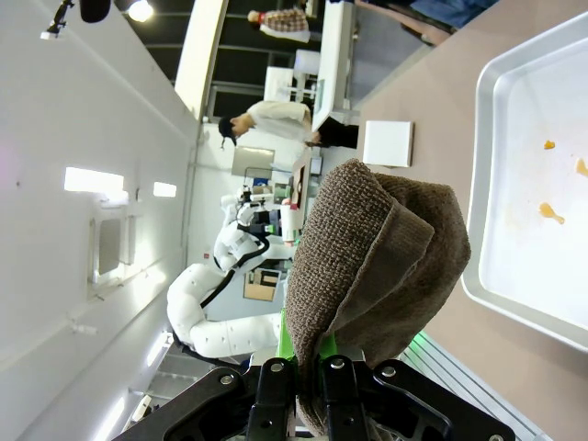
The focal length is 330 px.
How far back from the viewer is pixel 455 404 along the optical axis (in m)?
0.080

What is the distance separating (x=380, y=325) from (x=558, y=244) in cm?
31.5

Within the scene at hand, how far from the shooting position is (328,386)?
3.65 inches

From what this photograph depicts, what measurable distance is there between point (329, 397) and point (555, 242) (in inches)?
14.49

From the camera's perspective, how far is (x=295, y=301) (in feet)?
0.381

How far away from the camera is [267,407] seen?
0.085 m

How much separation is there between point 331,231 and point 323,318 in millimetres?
29

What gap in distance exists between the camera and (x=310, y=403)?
0.109 metres

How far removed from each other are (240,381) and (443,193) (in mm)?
108

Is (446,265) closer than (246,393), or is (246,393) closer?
(246,393)

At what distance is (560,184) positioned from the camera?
29.4 centimetres

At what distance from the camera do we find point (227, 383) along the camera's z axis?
9.5cm

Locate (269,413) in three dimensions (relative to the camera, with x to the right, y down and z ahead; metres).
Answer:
(-0.005, 0.050, 0.083)

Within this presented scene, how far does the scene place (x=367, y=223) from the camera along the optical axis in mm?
106

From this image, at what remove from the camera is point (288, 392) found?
0.300 feet

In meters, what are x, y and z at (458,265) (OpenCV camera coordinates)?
(0.077, 0.015, 0.136)

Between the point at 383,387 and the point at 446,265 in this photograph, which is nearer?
the point at 383,387

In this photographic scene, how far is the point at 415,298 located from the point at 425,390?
0.182ft

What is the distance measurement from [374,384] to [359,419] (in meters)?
0.018

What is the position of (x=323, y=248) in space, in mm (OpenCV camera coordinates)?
(12, 6, 110)
